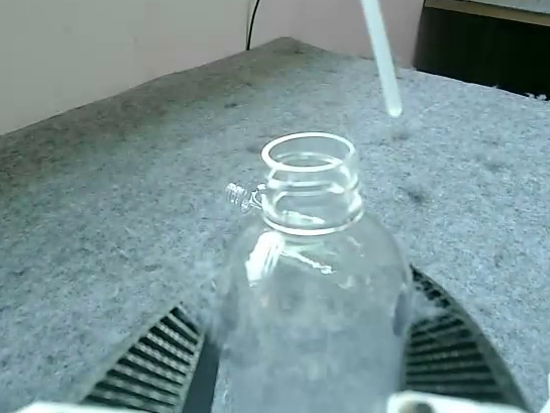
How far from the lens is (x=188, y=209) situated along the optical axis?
0.358m

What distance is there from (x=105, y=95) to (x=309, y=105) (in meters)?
0.240

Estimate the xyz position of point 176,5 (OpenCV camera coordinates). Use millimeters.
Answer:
(-123, -249, 565)

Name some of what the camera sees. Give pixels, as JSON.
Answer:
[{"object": "bottle", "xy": [311, 274]}, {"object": "white tube", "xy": [378, 40]}]

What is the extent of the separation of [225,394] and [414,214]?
20.7 centimetres

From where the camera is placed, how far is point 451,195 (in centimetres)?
38.3

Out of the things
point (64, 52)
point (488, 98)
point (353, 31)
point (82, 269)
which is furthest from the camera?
point (353, 31)

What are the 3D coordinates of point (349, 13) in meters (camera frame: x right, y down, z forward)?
(0.143, -0.369, 0.886)

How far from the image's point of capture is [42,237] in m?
0.326

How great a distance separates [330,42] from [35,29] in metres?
0.562

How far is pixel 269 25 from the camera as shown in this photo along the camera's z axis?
2.354 feet

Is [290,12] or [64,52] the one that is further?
[290,12]

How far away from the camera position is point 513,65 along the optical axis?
3.862 ft

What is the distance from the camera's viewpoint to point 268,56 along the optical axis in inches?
26.71

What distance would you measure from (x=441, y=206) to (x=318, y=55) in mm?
390

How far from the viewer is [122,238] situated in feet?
1.073

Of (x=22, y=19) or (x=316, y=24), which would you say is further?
(x=316, y=24)

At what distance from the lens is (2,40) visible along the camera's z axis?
42.4cm
